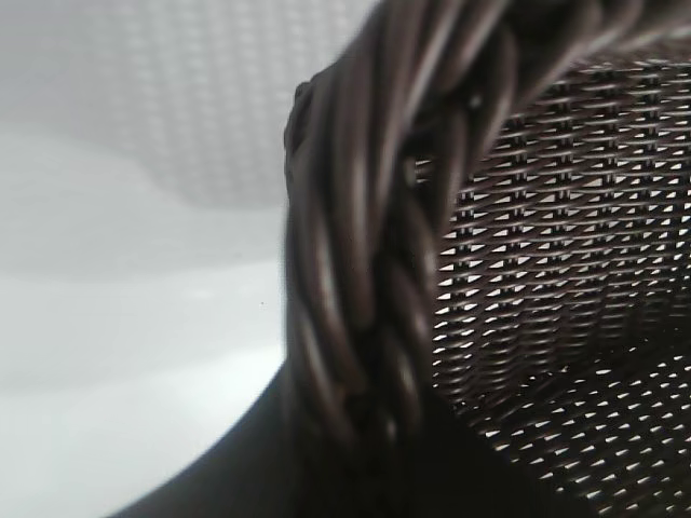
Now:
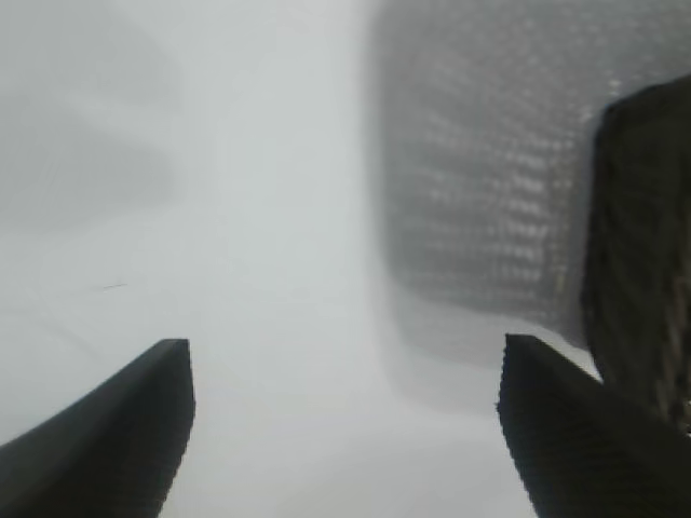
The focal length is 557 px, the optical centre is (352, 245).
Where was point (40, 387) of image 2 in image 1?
out of view
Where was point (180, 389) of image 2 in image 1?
on the gripper
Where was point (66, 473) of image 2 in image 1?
on the gripper
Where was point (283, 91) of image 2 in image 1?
out of view
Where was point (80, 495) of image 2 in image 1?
on the gripper
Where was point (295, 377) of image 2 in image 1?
out of view
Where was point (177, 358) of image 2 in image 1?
on the gripper
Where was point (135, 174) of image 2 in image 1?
out of view
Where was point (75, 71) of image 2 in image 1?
out of view
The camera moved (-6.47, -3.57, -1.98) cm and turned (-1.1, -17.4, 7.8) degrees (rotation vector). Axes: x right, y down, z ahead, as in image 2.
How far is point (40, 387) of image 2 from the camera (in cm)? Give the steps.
In image 1: out of view, so can't triangulate
Depth by eye ≈ 27.0 cm
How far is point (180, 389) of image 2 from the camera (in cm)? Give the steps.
In image 1: it moves with the camera, so can't triangulate
Depth by eye ≈ 11.3 cm
